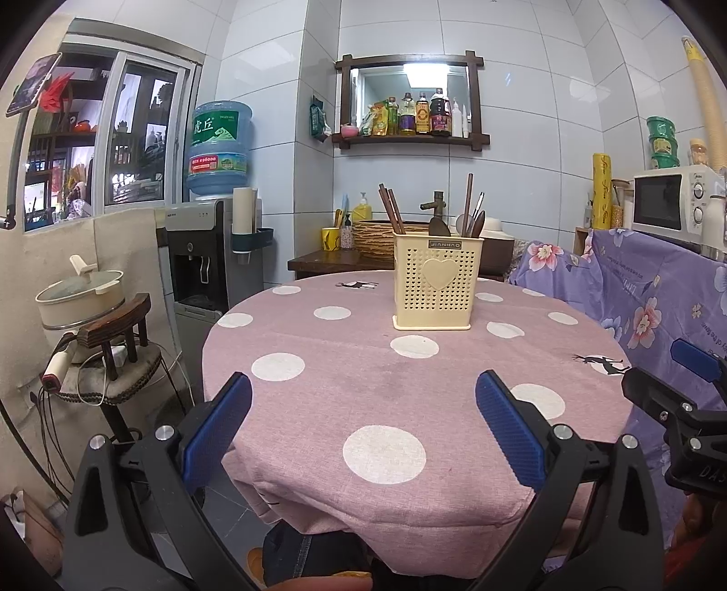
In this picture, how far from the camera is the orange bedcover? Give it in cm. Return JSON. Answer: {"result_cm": null}
Locate a cream perforated utensil holder and estimate the distance from the camera (cm). Return JSON. Answer: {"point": [435, 281], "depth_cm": 42.4}
Camera distance of the round table at pixel (318, 387)? Give it in cm. Return JSON. Answer: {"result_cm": 30.0}
